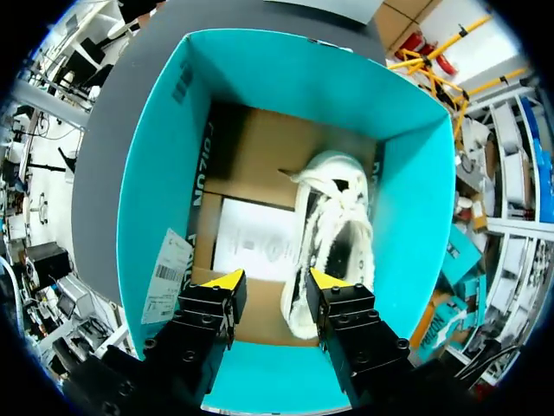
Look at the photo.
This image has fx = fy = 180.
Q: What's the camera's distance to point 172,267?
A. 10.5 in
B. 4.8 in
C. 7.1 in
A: C. 7.1 in
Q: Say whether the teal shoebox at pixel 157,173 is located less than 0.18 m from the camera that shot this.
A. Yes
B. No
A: A. Yes
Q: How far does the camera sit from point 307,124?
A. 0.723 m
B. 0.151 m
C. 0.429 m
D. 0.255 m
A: D. 0.255 m
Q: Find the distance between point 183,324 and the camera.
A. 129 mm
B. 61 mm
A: B. 61 mm
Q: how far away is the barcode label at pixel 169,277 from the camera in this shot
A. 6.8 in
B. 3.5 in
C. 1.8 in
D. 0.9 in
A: A. 6.8 in
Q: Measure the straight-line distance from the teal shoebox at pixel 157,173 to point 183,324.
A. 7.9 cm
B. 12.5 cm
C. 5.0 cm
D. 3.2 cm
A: B. 12.5 cm
